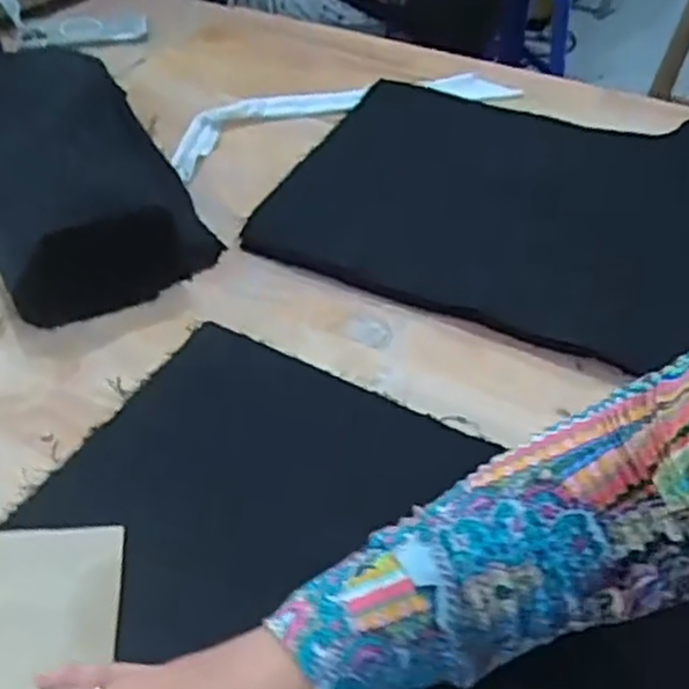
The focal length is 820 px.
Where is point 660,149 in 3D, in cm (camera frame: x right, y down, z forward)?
(31.7, -19.4, 83.8)

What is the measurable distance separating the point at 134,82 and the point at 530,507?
0.696m

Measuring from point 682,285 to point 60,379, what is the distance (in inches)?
28.31

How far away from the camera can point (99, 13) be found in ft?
3.520

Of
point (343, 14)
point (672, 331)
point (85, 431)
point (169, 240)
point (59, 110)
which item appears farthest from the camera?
point (343, 14)

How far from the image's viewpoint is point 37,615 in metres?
0.445

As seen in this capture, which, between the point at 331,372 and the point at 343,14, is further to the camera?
the point at 343,14

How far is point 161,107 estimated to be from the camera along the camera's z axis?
35.88 inches

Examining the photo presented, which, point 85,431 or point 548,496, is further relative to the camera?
point 85,431

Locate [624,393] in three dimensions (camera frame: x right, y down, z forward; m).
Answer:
(0.133, 0.023, 0.392)

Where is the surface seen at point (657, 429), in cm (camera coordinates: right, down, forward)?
(13.8, 3.8, 36.5)

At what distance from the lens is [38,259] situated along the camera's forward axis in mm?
596

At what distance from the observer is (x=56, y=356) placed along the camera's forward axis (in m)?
0.607

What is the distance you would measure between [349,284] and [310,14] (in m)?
0.695

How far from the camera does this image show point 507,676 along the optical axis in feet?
1.350

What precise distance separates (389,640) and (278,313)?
336mm

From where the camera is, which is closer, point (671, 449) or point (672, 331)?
point (671, 449)

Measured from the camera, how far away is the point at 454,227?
915 mm

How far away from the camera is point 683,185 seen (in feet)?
2.882

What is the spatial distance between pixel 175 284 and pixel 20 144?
220 mm

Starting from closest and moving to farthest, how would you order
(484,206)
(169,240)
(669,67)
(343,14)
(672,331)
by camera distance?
1. (169,240)
2. (484,206)
3. (672,331)
4. (343,14)
5. (669,67)

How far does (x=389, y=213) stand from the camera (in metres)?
0.872

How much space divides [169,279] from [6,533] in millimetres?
251
